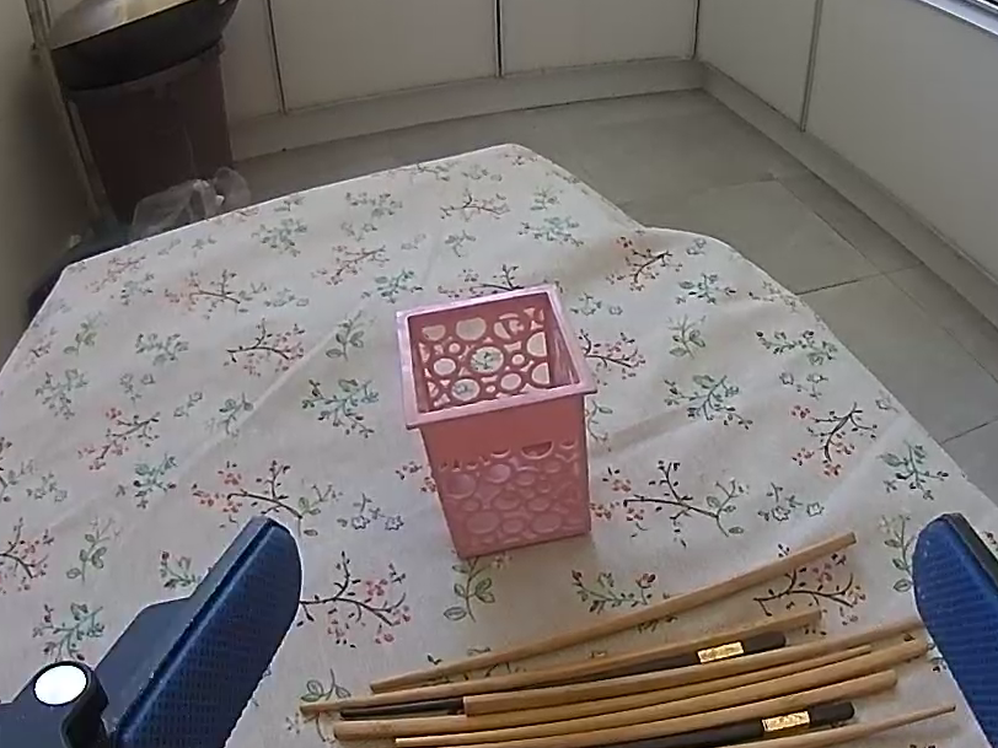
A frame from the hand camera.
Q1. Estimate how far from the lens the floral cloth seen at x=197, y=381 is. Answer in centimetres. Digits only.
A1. 43.7

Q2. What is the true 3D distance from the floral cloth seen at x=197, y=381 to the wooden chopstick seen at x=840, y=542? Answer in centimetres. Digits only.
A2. 39.7

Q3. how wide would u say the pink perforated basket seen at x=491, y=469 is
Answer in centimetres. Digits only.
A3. 6.7

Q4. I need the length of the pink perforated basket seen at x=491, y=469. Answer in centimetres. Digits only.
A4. 12.0

